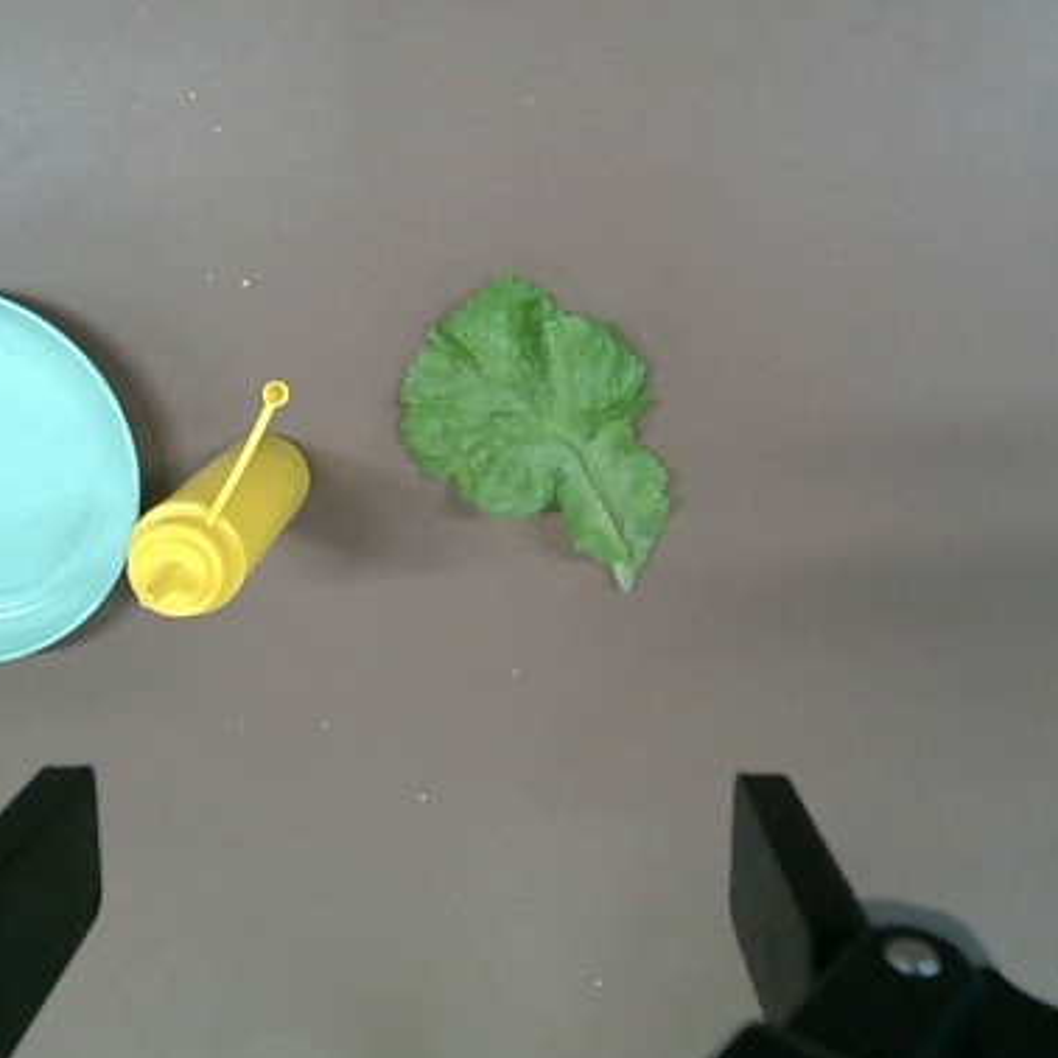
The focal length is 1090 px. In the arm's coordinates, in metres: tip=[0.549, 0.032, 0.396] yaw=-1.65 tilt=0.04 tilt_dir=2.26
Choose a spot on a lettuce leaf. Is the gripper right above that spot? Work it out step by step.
Lettuce leaf: pixel (524, 393)
Where the gripper would land: (489, 414)
Error right in the picture ≈ 0.018 m
Error up in the picture ≈ 0.010 m
Picture right, in the arm's axes = (cos(yaw), sin(yaw)) = (cos(-1.65), sin(-1.65)) = (-0.079, -0.997)
Picture up, in the arm's axes = (-sin(yaw), cos(yaw)) = (0.997, -0.079)
Move = error right × picture right + error up × picture up = 0.018 × (-0.079, -0.997) + 0.010 × (0.997, -0.079) = (0.009, -0.019) m
Goal = tip + move = (0.549, 0.032) + (0.009, -0.019) = (0.558, 0.013) m
Distance to move = √(0.009² + (-0.019)²) = 0.021 m
Lined up (within 0.02 m)? 0.021 ≥ 0.02, so no
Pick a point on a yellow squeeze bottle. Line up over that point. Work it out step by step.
Yellow squeeze bottle: pixel (200, 541)
Where the gripper would land: (489, 414)
Error right in the picture ≈ -0.107 m
Error up in the picture ≈ -0.027 m
Picture right, in the arm's axes = (cos(yaw), sin(yaw)) = (cos(-1.65), sin(-1.65)) = (-0.079, -0.997)
Picture up, in the arm's axes = (-sin(yaw), cos(yaw)) = (0.997, -0.079)
Move = error right × picture right + error up × picture up = -0.107 × (-0.079, -0.997) + (-0.027) × (0.997, -0.079) = (-0.018, 0.109) m
Goal = tip + move = (0.549, 0.032) + (-0.018, 0.109) = (0.531, 0.141) m
Distance to move = √((-0.018)² + 0.109²) = 0.110 m
Lined up before moving (within 0.02 m)? 0.110 ≥ 0.02, so no
